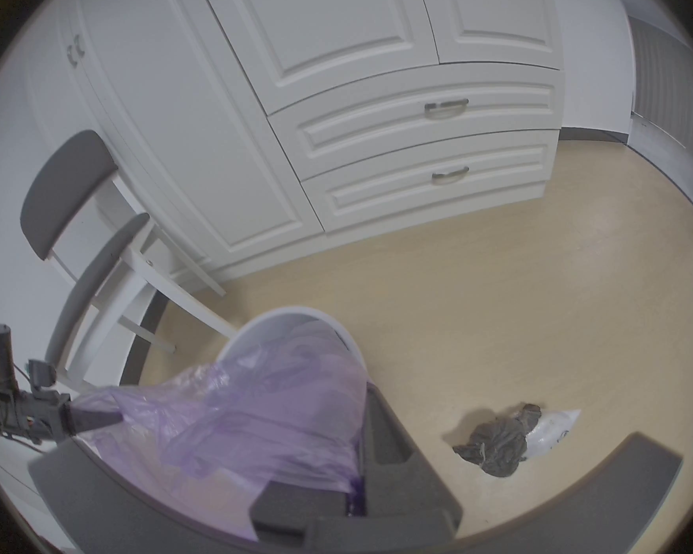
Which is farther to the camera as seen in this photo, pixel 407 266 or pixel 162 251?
pixel 162 251

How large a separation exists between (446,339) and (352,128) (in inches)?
20.22

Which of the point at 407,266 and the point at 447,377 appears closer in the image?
the point at 447,377

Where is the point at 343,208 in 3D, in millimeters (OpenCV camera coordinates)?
(-8, -199, 578)

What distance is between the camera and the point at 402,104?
36.4cm

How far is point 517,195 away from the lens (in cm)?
53.5

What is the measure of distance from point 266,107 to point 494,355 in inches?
28.02

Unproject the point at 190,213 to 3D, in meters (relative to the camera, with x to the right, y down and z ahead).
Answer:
(-0.490, -0.200, 0.536)

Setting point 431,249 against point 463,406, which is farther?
point 431,249

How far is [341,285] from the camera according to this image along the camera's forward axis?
590 mm

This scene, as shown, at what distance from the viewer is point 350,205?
0.57m

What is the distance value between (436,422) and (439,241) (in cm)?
46.9

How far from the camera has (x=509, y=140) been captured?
400 mm

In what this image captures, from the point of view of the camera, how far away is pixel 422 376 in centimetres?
37.0

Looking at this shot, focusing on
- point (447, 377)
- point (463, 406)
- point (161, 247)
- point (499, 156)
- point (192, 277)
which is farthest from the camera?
point (192, 277)

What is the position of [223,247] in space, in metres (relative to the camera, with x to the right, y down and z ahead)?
(-0.432, -0.104, 0.652)

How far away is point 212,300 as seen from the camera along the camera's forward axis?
0.77 m

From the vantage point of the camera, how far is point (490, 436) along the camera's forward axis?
208 mm

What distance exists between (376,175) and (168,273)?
0.93 m

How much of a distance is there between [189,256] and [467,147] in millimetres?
978

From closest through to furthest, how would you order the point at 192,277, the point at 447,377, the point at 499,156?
the point at 447,377
the point at 499,156
the point at 192,277

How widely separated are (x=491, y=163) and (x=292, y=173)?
0.55 m

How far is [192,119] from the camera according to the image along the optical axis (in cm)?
33.8
